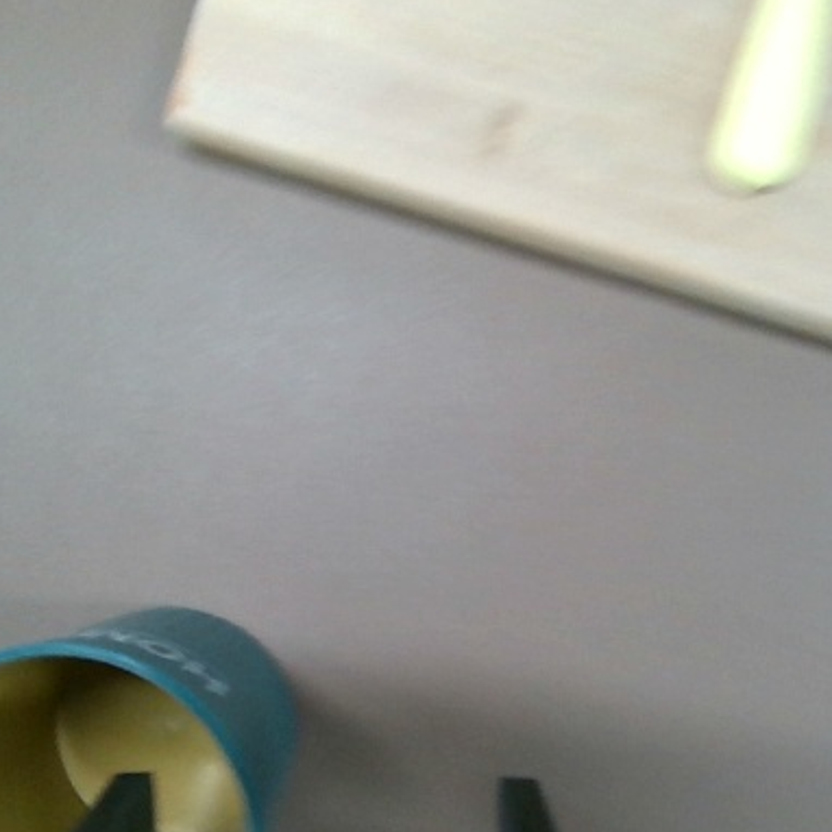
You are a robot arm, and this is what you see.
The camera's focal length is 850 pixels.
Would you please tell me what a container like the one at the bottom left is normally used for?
It is normally used for holding drinks.

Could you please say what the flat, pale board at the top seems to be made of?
Wood

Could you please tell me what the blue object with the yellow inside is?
A cup

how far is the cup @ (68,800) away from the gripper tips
The fingertips are 13.4 cm from the cup @ (68,800).

